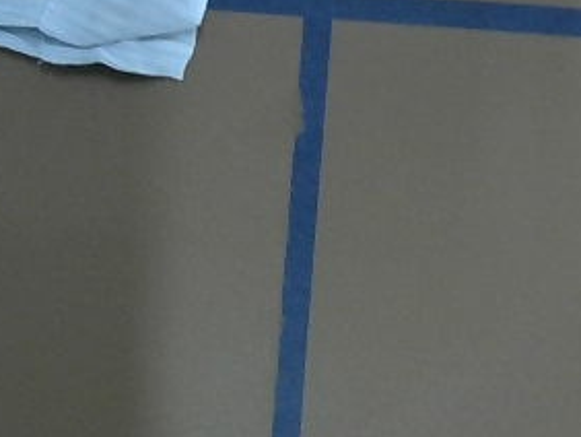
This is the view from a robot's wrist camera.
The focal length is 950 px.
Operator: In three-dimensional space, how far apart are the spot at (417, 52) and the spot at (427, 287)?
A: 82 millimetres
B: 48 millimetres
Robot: A
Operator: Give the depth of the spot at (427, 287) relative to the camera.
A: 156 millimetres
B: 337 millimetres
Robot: B
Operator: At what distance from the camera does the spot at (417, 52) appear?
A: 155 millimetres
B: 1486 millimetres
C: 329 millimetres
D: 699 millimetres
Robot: C
